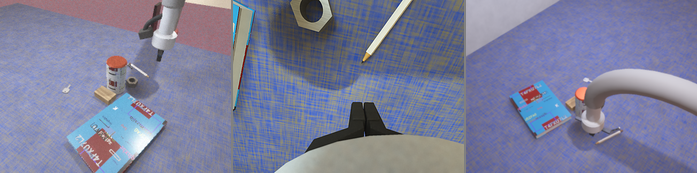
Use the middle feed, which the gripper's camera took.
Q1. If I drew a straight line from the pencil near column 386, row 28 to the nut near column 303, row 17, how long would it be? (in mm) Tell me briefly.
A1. Close to 95 mm.

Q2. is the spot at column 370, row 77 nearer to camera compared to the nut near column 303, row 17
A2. no

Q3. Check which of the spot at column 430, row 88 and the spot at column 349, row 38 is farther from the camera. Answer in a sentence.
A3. The spot at column 430, row 88 is further away.

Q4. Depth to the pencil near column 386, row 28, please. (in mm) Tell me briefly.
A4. About 149 mm from the camera.

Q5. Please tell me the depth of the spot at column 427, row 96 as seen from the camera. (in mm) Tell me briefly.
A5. 193 mm from the camera.

